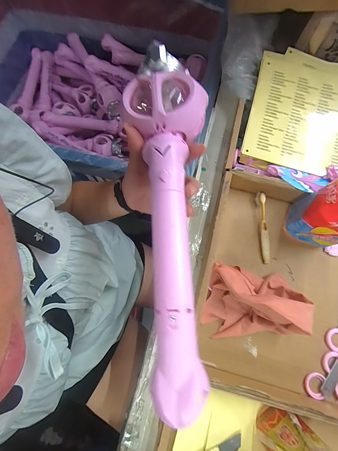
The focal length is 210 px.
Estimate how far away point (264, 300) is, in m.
0.304
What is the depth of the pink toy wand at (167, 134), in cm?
21.4
